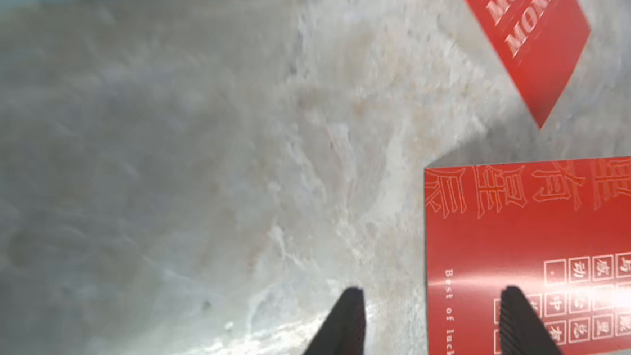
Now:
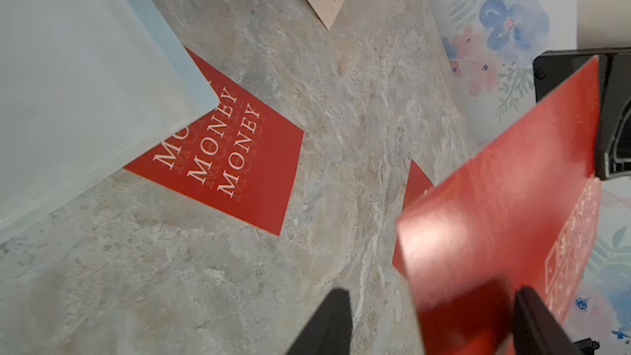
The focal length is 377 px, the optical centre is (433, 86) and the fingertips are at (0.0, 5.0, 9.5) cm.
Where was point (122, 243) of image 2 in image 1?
[421, 38]
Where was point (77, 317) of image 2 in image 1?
[371, 85]
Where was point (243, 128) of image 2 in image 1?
out of view
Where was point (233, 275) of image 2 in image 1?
[493, 141]
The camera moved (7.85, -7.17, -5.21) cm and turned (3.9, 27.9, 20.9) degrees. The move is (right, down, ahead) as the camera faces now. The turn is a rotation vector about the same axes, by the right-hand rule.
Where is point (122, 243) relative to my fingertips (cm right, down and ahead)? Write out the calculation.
In image 1: (421, 38)
Lens distortion: small, but non-square pixels can throw off triangulation
Depth ≈ 20.6 cm
Right of the camera ≈ -17.0 cm
Down from the camera ≈ 8.0 cm
From the fingertips = (right, down, depth) − fingertips = (-17.0, 8.0, 20.6) − (0.0, 5.0, 9.5) = (-17.0, 3.0, 11.1) cm
Between the fingers? no
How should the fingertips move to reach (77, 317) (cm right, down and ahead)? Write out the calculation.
In image 1: (371, 85)
Lens distortion: small, but non-square pixels can throw off triangulation
Depth ≈ 18.1 cm
Right of the camera ≈ -17.2 cm
Down from the camera ≈ 10.4 cm
From the fingertips = (right, down, depth) − fingertips = (-17.2, 10.4, 18.1) − (0.0, 5.0, 9.5) = (-17.2, 5.4, 8.6) cm
Between the fingers? no
